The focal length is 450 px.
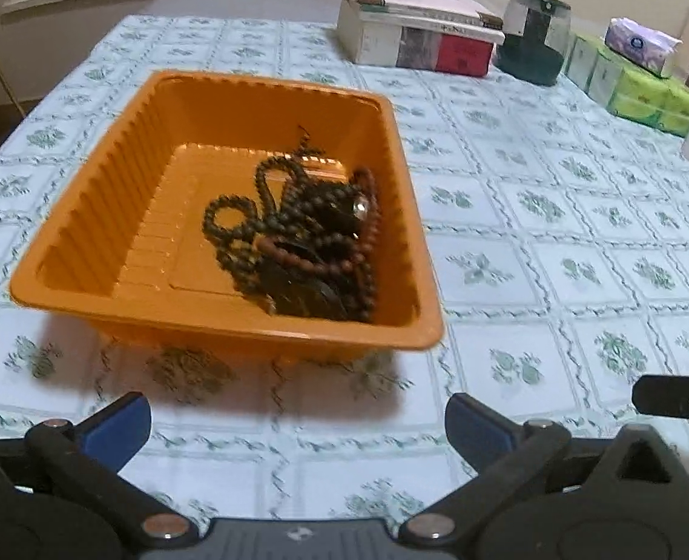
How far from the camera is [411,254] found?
0.775 feet

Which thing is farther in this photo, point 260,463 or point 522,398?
point 522,398

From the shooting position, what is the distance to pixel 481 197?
1.287ft

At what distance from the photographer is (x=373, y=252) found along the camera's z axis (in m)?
0.281

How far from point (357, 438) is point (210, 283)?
0.132 metres

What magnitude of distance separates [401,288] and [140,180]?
0.205m

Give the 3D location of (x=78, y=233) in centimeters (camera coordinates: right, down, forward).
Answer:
(-14.7, -2.7, 21.8)

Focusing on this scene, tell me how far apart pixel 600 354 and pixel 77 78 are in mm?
640

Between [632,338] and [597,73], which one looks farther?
[597,73]

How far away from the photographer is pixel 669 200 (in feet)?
1.531

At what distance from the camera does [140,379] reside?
0.224m

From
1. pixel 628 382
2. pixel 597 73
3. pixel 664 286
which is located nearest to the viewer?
pixel 628 382

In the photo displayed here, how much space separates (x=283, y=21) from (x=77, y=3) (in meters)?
1.004

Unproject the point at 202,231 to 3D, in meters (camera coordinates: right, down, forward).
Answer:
(-0.099, -0.034, 0.305)

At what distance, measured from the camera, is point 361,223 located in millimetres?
279

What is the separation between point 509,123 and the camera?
0.519 metres

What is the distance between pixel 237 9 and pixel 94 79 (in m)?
0.409

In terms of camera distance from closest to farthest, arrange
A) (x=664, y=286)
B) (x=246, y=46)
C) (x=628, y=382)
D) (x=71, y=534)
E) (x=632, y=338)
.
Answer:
(x=71, y=534)
(x=628, y=382)
(x=632, y=338)
(x=664, y=286)
(x=246, y=46)

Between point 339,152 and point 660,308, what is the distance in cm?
32.1

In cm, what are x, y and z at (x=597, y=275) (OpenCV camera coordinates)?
(21.9, -0.5, 34.5)

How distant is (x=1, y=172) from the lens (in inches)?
12.67

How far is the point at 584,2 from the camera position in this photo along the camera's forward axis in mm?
1289

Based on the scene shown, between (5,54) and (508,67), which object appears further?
(5,54)
